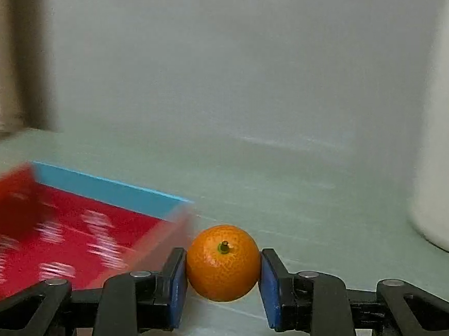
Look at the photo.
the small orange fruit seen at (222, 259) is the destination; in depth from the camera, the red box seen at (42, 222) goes closer
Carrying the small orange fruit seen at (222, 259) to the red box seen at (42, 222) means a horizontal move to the left in the frame.
